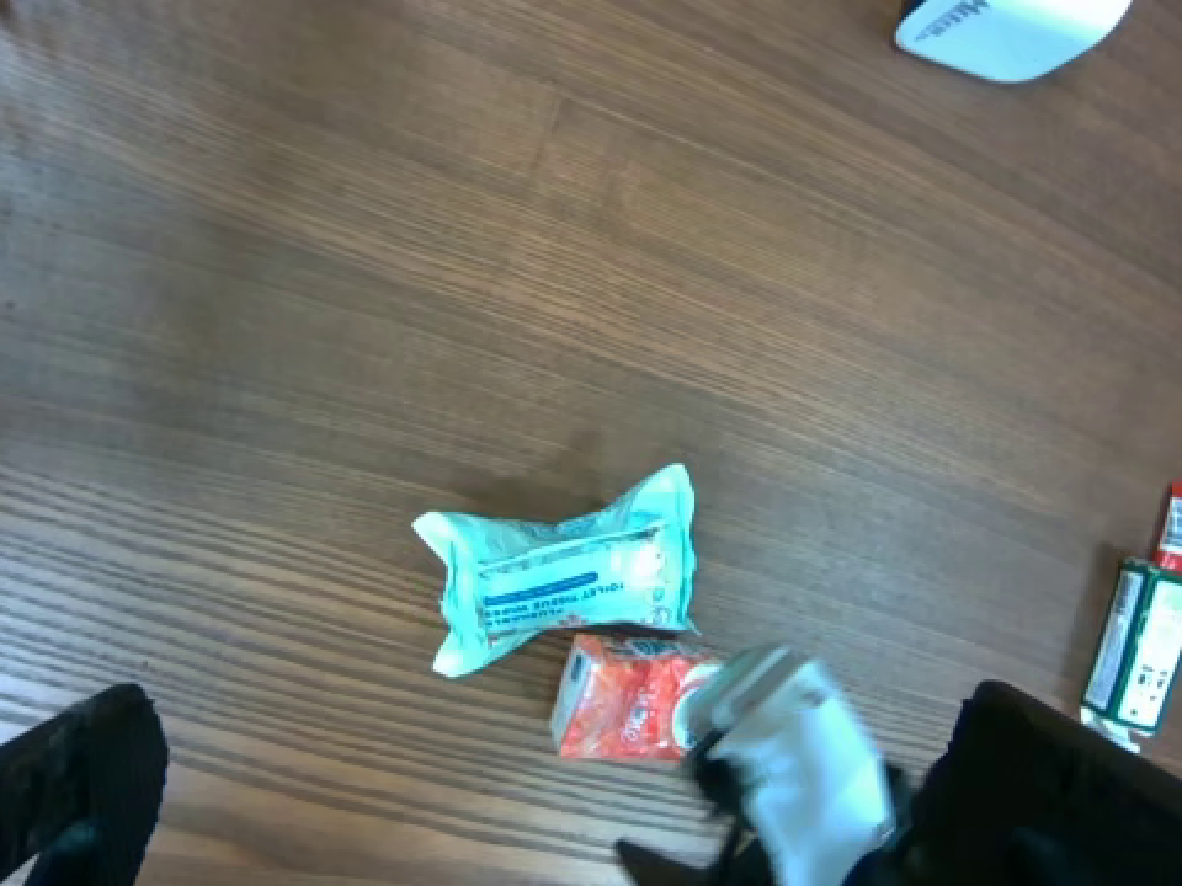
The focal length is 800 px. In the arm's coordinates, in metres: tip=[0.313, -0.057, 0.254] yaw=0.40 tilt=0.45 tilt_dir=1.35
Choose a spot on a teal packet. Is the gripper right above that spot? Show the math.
Teal packet: at (597, 567)
Where the gripper would land: (398, 463)
Error right in the picture ≈ 0.079 m
Error up in the picture ≈ -0.040 m
Picture right, in the arm's axes = (cos(yaw), sin(yaw)) = (cos(0.40), sin(0.40)) = (0.921, 0.389)
Picture up, in the arm's axes = (-sin(yaw), cos(yaw)) = (-0.389, 0.921)
Move = error right · picture right + error up · picture up = 0.079 · (0.921, 0.389) + (-0.040) · (-0.389, 0.921) = (0.088, -0.006) m
Goal = tip + move = (0.313, -0.057) + (0.088, -0.006) = (0.401, -0.063) m
Distance to move = √(0.088² + (-0.006)²) = 0.088 m
Lined up (within 0.02 m)? 0.088 ≥ 0.02, so no
